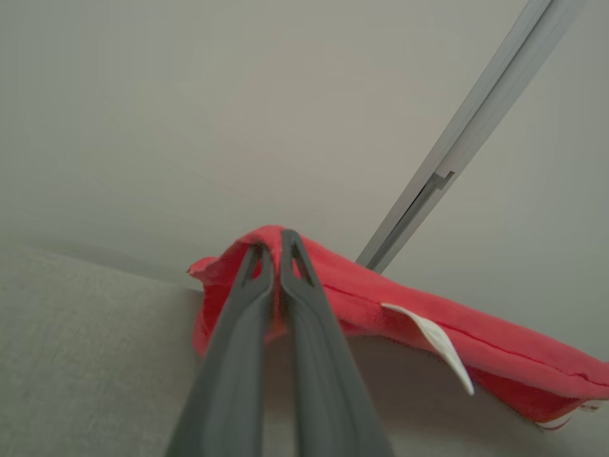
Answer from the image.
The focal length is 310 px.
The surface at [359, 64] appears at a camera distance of 435mm.
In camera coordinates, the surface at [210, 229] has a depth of 564mm.
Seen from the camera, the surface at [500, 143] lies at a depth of 507mm.
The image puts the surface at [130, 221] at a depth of 547mm.
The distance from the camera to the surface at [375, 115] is 474mm.
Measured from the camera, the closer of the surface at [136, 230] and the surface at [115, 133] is the surface at [115, 133].
